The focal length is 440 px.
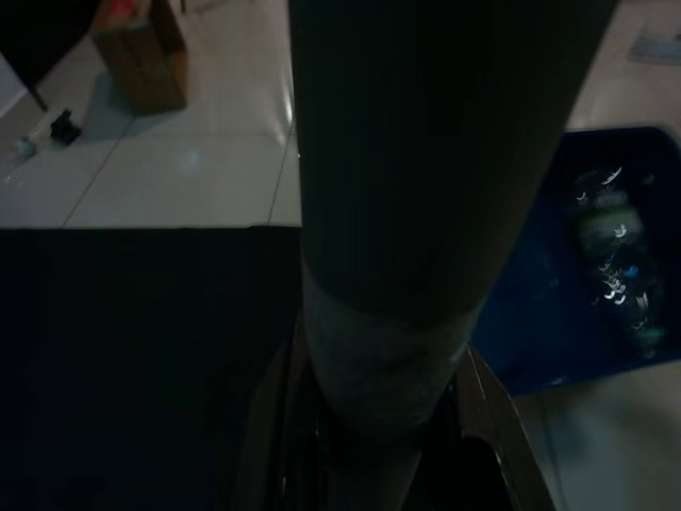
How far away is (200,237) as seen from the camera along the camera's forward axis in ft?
3.030

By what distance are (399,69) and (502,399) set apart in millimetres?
56

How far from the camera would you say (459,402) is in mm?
69

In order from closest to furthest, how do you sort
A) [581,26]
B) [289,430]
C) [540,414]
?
[581,26], [289,430], [540,414]

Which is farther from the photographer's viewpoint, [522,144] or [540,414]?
[540,414]

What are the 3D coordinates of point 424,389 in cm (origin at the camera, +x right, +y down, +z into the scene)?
(1.2, 1.9, 6.2)

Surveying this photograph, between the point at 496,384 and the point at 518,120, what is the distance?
0.047 metres

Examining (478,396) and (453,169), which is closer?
(453,169)

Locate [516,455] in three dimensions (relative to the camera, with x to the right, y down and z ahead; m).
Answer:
(0.026, 0.030, 0.064)

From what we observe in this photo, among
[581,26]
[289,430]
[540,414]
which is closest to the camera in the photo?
[581,26]

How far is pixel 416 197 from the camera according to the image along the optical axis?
0.048 metres

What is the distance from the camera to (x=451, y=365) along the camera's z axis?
0.062m

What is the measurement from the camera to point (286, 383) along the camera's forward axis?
7.0cm

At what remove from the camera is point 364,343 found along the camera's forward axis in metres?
0.056

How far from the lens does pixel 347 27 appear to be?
0.043 meters

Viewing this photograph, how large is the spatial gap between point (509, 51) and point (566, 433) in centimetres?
73.4

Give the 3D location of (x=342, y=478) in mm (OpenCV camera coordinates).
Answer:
(0, 41, 79)

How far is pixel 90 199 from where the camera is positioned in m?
1.043

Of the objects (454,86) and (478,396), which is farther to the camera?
(478,396)

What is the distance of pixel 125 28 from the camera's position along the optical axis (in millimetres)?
1081

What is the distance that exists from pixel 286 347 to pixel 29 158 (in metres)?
1.424

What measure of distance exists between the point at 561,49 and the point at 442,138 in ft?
0.049
